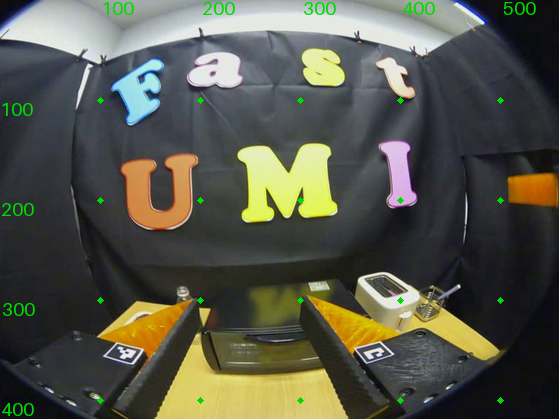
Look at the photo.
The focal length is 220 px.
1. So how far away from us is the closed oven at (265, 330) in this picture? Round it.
13 inches
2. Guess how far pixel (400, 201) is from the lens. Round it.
30 inches
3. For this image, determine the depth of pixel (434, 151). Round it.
29 inches
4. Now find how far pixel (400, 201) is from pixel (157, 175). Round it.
36 inches
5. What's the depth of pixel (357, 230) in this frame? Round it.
30 inches
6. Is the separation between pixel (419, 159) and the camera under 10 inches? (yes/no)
no
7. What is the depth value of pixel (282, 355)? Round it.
13 inches
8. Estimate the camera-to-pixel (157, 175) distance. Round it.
26 inches
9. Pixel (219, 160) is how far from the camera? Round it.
28 inches
